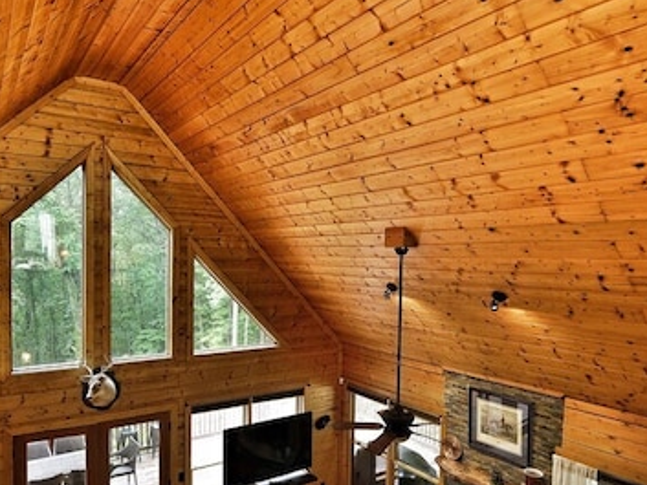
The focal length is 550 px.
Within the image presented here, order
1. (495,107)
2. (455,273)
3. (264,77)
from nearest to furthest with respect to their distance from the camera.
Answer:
1. (495,107)
2. (264,77)
3. (455,273)

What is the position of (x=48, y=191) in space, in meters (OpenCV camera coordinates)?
(-2.74, -0.51, 5.32)

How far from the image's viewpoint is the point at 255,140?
14.7ft

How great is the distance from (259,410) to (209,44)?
4.87 metres

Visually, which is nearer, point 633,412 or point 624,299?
point 624,299

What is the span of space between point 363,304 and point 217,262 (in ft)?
5.81

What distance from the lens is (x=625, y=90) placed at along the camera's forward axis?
253 cm

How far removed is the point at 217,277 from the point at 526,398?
357 centimetres

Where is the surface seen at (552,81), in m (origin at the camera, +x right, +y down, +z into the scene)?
(1.06, -0.75, 2.67)

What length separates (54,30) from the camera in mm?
3056

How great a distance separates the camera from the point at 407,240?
15.1 ft

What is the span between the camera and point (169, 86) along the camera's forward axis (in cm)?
450

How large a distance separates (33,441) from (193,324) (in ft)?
6.55

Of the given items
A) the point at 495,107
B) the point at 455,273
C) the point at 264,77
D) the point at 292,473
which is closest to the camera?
the point at 495,107

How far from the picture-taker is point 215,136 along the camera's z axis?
16.0 ft

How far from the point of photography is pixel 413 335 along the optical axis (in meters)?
6.28

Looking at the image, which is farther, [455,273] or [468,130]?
[455,273]

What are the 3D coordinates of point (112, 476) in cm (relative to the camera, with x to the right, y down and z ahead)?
(-232, 257, 580)

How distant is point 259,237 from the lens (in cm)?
639

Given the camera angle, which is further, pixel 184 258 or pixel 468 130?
pixel 184 258

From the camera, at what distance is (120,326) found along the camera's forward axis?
5.78 meters

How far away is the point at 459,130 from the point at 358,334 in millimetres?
4287

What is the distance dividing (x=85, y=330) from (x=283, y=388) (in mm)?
2650
